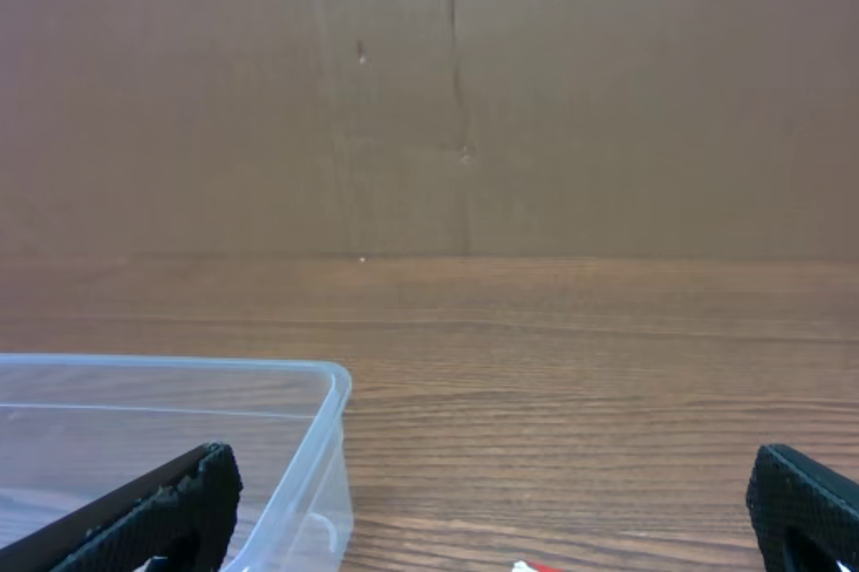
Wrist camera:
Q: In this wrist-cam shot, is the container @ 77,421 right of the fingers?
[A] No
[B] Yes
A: [A]
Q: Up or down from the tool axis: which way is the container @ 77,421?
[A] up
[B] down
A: [B]
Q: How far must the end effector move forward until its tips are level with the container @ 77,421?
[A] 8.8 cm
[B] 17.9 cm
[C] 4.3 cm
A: [B]
